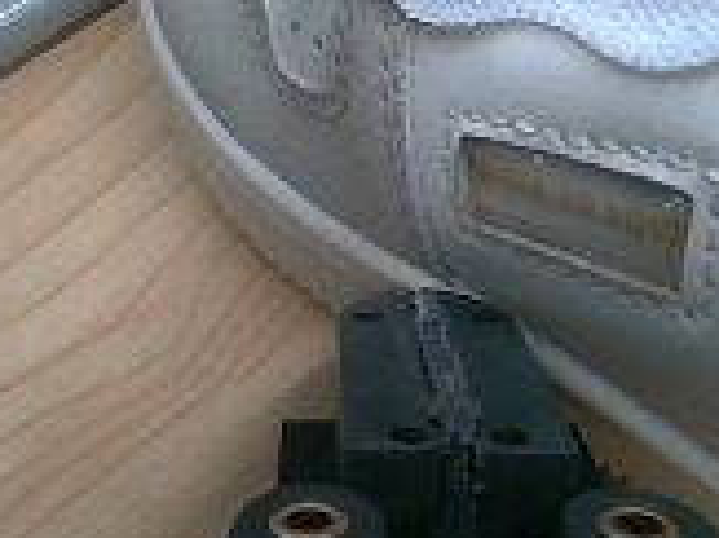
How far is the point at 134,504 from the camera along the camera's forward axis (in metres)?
0.117

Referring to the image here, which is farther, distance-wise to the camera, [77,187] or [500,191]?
[77,187]

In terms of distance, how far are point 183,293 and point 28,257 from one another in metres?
0.024

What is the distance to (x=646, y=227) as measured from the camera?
8.0 cm

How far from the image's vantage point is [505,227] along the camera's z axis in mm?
91

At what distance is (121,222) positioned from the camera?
0.140 m

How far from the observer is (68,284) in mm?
135

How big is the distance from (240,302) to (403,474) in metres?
0.060

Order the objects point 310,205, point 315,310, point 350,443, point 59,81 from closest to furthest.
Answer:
point 350,443 < point 310,205 < point 315,310 < point 59,81

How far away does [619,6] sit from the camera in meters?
0.077

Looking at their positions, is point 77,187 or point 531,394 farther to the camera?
point 77,187

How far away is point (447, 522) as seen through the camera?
7.7 centimetres

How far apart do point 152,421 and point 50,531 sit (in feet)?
0.061

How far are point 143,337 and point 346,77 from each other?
0.169ft

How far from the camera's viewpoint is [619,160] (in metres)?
0.079

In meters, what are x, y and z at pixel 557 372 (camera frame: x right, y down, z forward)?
(0.019, 0.010, 0.095)

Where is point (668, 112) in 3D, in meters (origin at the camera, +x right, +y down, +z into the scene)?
(0.024, -0.012, 0.076)

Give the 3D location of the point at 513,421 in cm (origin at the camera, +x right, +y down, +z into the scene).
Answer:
(1.3, 1.3, 8.0)

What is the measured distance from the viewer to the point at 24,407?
4.90 inches

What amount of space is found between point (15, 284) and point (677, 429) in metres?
0.092

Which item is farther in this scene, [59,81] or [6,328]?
[59,81]

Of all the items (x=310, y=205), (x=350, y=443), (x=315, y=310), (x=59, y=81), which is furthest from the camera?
(x=59, y=81)

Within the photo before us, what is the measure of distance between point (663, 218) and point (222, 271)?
2.83 inches
